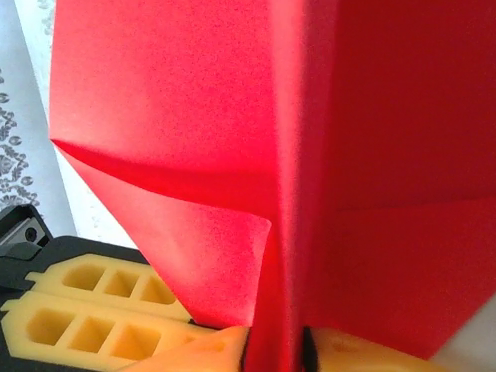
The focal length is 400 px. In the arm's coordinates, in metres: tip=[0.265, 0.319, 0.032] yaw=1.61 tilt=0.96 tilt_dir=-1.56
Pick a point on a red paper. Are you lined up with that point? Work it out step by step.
Red paper: at (339, 139)
Going straight down, the gripper lands at: (280, 344)
Gap right in the picture ≈ 0.006 m
Gap up in the picture ≈ 0.050 m
Picture right, in the arm's axes = (cos(yaw), sin(yaw)) = (cos(1.61), sin(1.61)) = (-0.039, 0.999)
Picture up, in the arm's axes = (-sin(yaw), cos(yaw)) = (-0.999, -0.039)
Move = gap right × picture right + gap up × picture up = 0.006 × (-0.039, 0.999) + 0.050 × (-0.999, -0.039) = (-0.050, 0.004) m
New position = tip + move = (0.265, 0.319) + (-0.050, 0.004) = (0.215, 0.323) m
Distance to move = √((-0.050)² + 0.004²) = 0.050 m
Lined up (within 0.02 m)? 0.050 ≥ 0.02, so no
